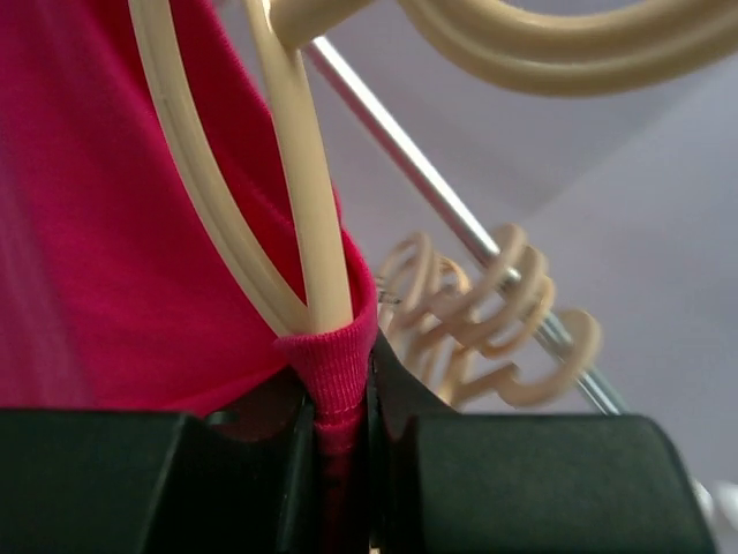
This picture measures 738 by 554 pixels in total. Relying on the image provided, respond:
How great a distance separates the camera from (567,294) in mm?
673

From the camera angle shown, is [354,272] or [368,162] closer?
[354,272]

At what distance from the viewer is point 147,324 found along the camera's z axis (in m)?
0.150

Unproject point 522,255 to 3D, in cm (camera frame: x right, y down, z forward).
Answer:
(9.6, -1.8, 28.3)

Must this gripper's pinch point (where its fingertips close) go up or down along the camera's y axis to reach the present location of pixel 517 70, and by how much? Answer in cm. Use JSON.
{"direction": "up", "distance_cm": 4.8}

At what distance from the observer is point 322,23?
3.38 inches

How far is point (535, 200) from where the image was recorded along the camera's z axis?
2.480 feet

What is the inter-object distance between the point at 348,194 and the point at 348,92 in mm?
433

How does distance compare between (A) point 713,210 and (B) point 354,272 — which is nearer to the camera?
(B) point 354,272

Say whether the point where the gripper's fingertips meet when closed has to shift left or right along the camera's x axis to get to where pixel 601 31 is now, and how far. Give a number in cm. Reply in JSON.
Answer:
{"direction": "right", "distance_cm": 3.6}

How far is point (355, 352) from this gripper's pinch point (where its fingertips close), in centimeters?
5.7

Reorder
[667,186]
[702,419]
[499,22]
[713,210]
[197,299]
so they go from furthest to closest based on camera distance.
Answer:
1. [667,186]
2. [713,210]
3. [702,419]
4. [197,299]
5. [499,22]

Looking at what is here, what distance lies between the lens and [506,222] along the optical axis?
2.602 feet

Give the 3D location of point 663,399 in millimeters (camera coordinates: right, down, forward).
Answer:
(344, 135, 522)

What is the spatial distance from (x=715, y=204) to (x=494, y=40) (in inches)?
24.65

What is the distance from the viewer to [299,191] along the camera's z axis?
0.090 m

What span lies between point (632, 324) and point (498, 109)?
336mm

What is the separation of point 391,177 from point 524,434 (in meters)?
0.689

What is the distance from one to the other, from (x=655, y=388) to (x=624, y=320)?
96mm

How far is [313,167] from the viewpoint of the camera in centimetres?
9.0

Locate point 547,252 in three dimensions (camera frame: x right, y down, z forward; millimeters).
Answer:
(288, -52, 729)

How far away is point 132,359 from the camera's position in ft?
0.489

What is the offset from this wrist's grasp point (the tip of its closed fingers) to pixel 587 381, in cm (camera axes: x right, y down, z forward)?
(15.1, 4.8, 14.9)

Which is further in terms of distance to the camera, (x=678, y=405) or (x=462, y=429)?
(x=678, y=405)

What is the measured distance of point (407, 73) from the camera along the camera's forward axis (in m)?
0.562

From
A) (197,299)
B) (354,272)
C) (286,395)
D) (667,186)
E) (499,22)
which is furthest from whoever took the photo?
(667,186)

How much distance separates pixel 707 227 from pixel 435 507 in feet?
2.154
